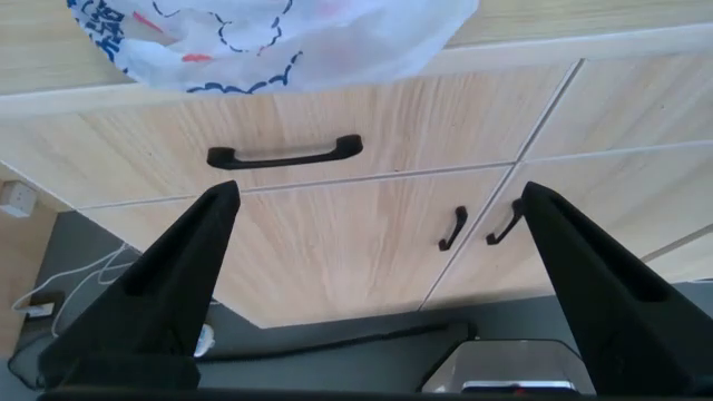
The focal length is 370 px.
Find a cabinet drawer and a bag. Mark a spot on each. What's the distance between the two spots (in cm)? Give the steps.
Cabinet drawer: pixel (335, 256), depth ≈ 55.9 cm
Bag: pixel (216, 46), depth ≈ 19.2 cm
Offset across the image ≈ 16.4 cm
Depth offset = 55.9 - 19.2 = 36.7 cm
Total distance = √(offset across the image² + depth offset²) = √(16.4² + 36.7²) = 40.2 cm
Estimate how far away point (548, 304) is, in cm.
106.4
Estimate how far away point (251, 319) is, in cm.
87.0
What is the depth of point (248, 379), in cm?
95.3
